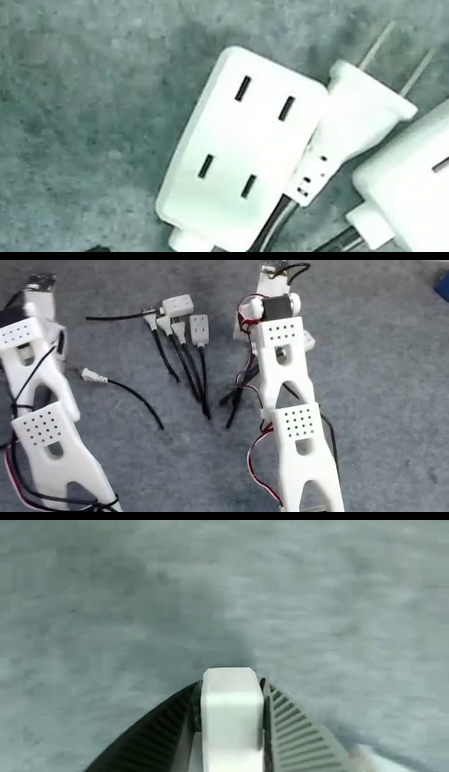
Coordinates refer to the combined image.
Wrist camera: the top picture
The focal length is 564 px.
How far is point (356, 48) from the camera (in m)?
0.155
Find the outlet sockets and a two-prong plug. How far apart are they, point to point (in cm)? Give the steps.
Outlet sockets: pixel (240, 148), depth ≈ 14.1 cm
Two-prong plug: pixel (359, 108), depth ≈ 14.3 cm
Gap in the image plane ≈ 3.2 cm
Depth gap = 14.3 - 14.1 = 0.2 cm
Total distance = √(gap in the image plane² + depth gap²) = √(3.2² + 0.2²) = 3.2 cm
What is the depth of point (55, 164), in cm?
16.6
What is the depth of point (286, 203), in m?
0.155
